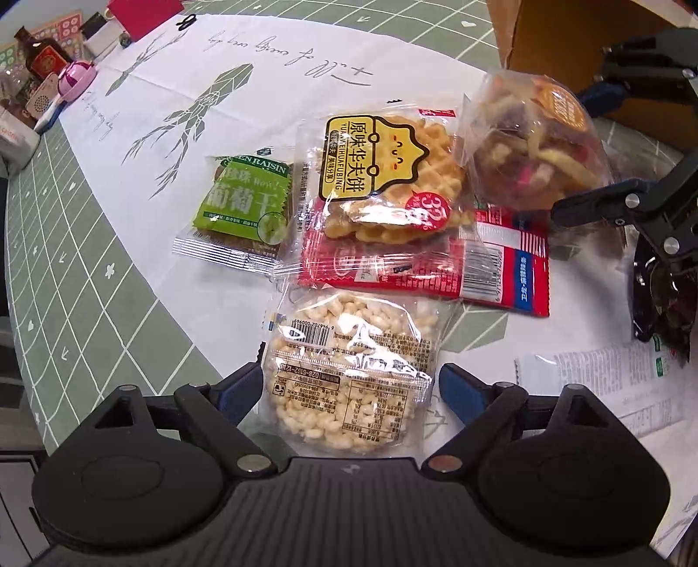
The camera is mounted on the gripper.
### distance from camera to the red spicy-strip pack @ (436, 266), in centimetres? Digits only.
15.9

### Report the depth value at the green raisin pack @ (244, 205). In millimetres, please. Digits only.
171

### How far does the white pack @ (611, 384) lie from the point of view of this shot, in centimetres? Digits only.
13.4

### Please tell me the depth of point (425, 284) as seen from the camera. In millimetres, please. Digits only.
161

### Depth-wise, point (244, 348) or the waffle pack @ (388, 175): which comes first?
waffle pack @ (388, 175)

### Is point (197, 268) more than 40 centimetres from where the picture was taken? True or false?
false

